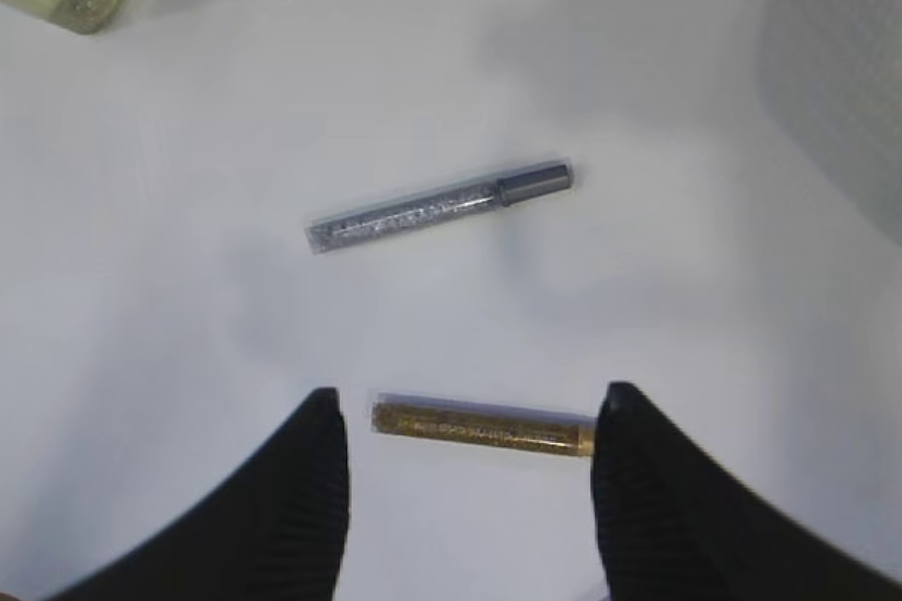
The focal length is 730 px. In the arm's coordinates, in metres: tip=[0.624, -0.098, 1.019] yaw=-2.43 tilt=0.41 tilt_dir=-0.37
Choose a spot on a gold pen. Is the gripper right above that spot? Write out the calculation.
Gold pen: pixel (482, 425)
Where the gripper would land: (555, 275)
Error right in the picture ~ -0.032 m
Error up in the picture ~ -0.070 m
Picture right, in the arm's axes = (cos(yaw), sin(yaw)) = (cos(-2.43), sin(-2.43)) = (-0.757, -0.653)
Picture up, in the arm's axes = (-sin(yaw), cos(yaw)) = (0.653, -0.757)
Move = error right * picture right + error up * picture up = -0.032 * (-0.757, -0.653) + (-0.070) * (0.653, -0.757) = (-0.021, 0.074) m
Goal = tip + move = (0.624, -0.098) + (-0.021, 0.074) = (0.603, -0.024) m
Length of the move = sqrt((-0.021)**2 + 0.074**2) = 0.077 m
Lined up (within 0.02 m)? 0.077 >= 0.02, so no
